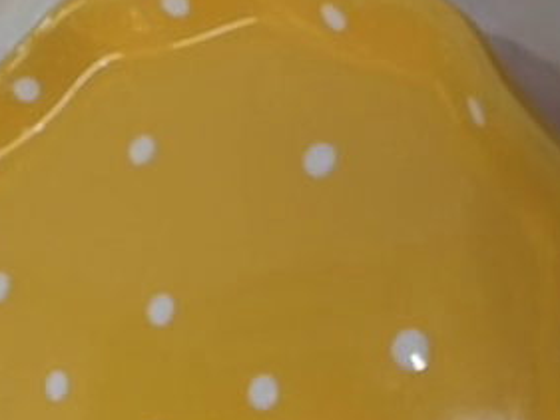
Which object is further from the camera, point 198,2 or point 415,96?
point 198,2

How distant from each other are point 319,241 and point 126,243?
0.162 ft

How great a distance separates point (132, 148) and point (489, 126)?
0.091 meters

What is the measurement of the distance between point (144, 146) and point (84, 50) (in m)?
0.031

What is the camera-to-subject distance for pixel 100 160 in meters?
0.239

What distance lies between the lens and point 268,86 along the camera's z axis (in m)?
0.220

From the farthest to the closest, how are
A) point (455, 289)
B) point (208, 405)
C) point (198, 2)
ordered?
point (198, 2)
point (208, 405)
point (455, 289)

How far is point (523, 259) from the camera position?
18.0 cm

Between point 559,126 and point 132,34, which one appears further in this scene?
point 132,34

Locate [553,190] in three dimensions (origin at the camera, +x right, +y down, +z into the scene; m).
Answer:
(0.047, -0.003, 0.169)

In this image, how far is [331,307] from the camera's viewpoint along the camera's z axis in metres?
0.198

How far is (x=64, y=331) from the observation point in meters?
0.231

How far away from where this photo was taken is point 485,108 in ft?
0.584

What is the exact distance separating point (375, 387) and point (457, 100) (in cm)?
5.6

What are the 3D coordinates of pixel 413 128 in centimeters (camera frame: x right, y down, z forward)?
(2.6, -1.6, 19.9)

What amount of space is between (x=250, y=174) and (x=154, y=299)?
0.034 metres

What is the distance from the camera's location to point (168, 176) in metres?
0.228

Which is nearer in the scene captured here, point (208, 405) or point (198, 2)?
point (208, 405)

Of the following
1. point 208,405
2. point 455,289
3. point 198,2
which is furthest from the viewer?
point 198,2

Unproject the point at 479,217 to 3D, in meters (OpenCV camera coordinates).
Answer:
(0.037, 0.002, 0.187)

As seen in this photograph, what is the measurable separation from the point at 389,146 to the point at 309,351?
0.043 m

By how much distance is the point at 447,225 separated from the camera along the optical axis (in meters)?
0.190

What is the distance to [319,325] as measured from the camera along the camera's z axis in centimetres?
19.9
